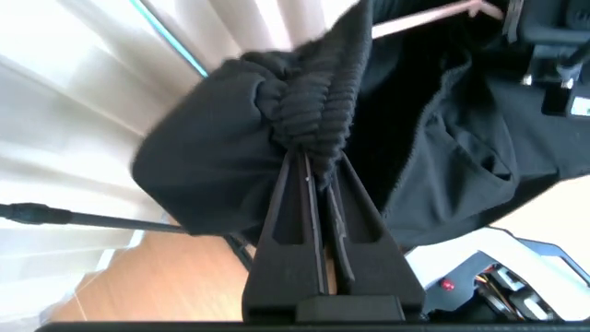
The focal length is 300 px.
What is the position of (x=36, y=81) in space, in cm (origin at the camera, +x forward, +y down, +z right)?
(59.5, -17.0, -50.7)

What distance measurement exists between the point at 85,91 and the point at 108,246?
88.9cm

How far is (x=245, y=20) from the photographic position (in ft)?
2.630

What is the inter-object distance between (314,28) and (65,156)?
826 millimetres

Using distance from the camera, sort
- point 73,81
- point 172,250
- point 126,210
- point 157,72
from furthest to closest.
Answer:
point 172,250, point 126,210, point 157,72, point 73,81

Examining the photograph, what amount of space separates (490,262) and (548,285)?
0.457 ft

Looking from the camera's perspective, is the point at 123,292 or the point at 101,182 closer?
the point at 101,182

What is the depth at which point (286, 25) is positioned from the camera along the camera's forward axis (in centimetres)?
98.0

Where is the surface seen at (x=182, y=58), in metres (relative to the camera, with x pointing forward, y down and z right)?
(0.741, -0.268, -0.268)

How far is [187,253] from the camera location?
4.474 feet

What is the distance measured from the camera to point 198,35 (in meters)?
0.713

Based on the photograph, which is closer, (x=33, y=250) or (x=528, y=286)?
(x=528, y=286)

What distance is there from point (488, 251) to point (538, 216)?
0.424 m

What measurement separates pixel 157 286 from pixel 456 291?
1207 mm

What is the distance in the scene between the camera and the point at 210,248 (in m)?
1.343

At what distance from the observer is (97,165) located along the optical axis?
87.7cm

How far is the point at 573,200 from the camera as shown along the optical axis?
1.067 metres

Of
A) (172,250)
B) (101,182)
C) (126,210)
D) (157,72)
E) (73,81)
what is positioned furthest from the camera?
(172,250)

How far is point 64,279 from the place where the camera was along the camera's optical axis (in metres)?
1.303

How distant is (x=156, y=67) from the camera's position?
742 mm

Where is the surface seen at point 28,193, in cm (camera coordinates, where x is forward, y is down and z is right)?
(80.0, 7.0, -70.4)

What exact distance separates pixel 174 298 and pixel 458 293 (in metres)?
1.122
